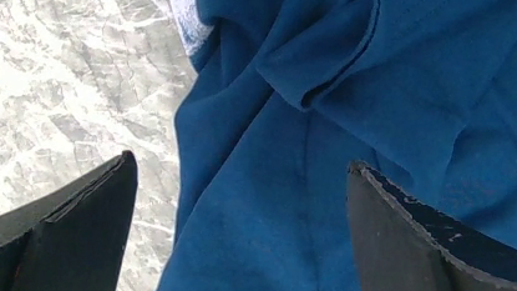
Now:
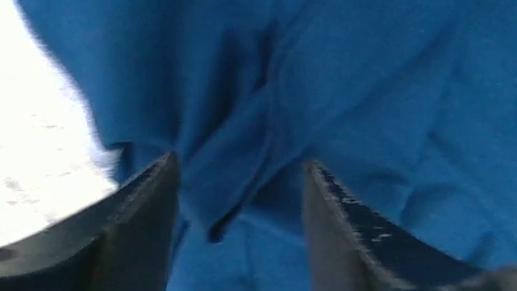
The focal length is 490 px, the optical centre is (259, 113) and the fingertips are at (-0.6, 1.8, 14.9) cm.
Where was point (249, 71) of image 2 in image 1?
out of view
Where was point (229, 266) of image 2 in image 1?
[287, 159]
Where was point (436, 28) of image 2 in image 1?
out of view
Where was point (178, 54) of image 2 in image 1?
out of view
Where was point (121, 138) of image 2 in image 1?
[220, 14]
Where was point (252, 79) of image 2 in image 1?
out of view
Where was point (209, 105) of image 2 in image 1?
[308, 3]
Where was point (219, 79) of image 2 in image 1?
out of view
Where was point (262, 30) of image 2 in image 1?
out of view
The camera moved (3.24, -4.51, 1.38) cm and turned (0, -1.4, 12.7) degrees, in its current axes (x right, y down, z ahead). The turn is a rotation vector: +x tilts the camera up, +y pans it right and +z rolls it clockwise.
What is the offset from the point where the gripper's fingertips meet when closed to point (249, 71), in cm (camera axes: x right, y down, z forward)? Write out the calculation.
In image 1: out of view, so can't triangulate
Depth ≈ 18.4 cm
Right of the camera = (x - centre x) * depth / focal length = (249 - 259) * 18.4 / 490 = -0.4 cm
Down from the camera = (y - centre y) * depth / focal length = (71 - 113) * 18.4 / 490 = -1.6 cm
Offset = (right, down, depth) - fingertips = (-0.4, -1.6, 18.4) - (-0.6, 1.8, 14.9) = (0.2, -3.4, 3.5) cm
Would closing now pinch that exact spot? no
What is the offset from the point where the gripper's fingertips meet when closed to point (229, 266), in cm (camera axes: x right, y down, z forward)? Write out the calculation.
In image 1: (287, 159)
Lens distortion: small
Without the rotation = (287, 159) rotated by (0, 1.4, -12.7) degrees = (308, 150)
Disparity in y = 150 - 266 = -116 px
Pixels from centre = 150 - 113 = 37 px
Depth = (focal length * move down - pixels from centre * move ahead) / disparity = (490 * (-4.51) - 37 * 1.38) / (-116) = (-2209.9 - 51.06) / (-116) = -2260.96 / (-116) = 19.5 cm
Right of the camera = (x - centre x) * depth / focal length = (229 - 259) * 19.5 / 490 = -1.2 cm
Down from the camera = (y - centre y) * depth / focal length = (266 - 113) * 19.5 / 490 = 6.1 cm
Offset = (right, down, depth) - fingertips = (-1.2, 6.1, 19.5) - (-0.6, 1.8, 14.9) = (-0.6, 4.3, 4.6) cm
Would closing now pinch that exact spot? no
